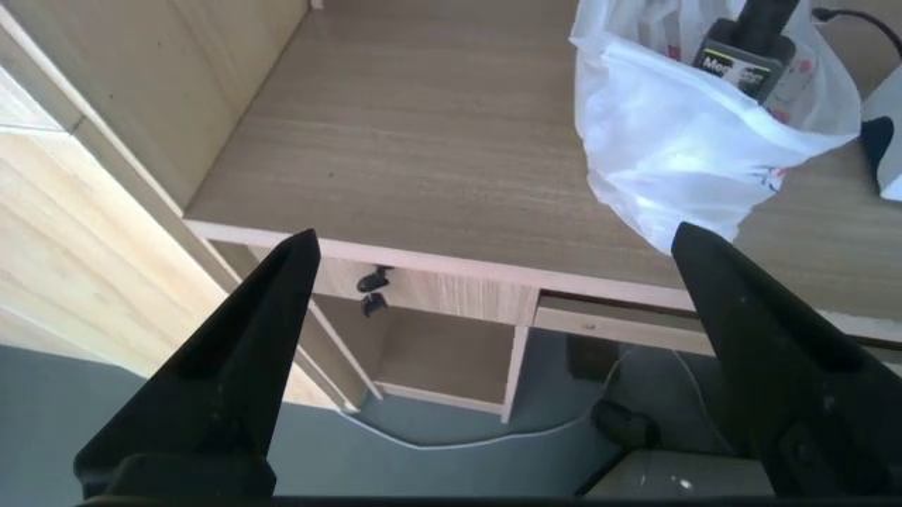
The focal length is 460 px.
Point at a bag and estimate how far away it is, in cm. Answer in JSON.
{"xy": [694, 149], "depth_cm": 30.5}
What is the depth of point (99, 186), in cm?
35.7
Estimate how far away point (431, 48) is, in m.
0.517
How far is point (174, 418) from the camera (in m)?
0.073
